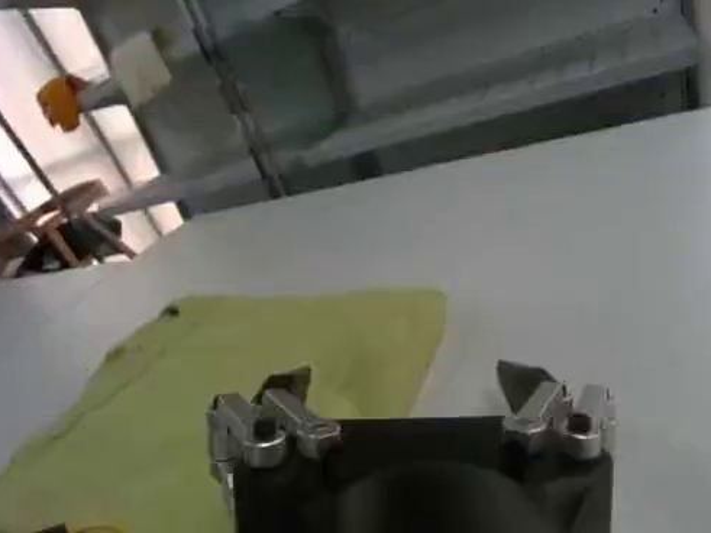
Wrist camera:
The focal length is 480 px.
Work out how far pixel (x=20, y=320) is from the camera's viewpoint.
Looks like 0.695 m.

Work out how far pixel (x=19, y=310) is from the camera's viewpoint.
Looks like 0.746 m.

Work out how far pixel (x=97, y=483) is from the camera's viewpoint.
Looks like 0.293 m.

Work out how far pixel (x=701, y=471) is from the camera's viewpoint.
Looks like 0.156 m.

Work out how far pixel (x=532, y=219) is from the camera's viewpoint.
Looks like 0.365 m.

